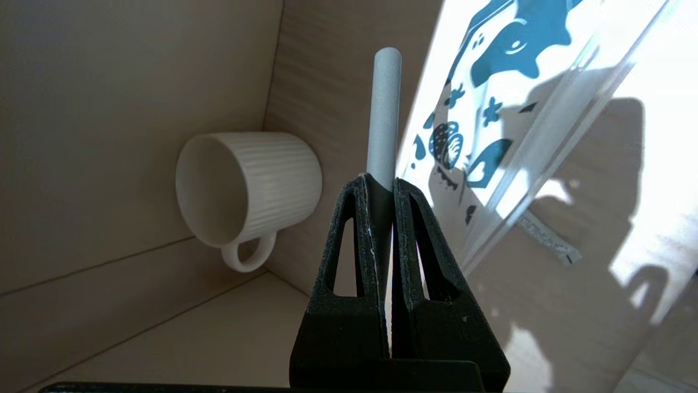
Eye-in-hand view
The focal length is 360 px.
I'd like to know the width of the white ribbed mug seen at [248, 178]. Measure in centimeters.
11.7
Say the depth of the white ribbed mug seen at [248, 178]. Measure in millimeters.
253
